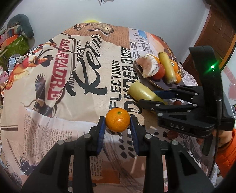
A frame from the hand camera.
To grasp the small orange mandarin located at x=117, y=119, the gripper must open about 31 mm.
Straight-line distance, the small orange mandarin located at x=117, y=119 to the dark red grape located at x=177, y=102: 185 mm.
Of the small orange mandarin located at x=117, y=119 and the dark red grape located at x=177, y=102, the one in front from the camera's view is the small orange mandarin.
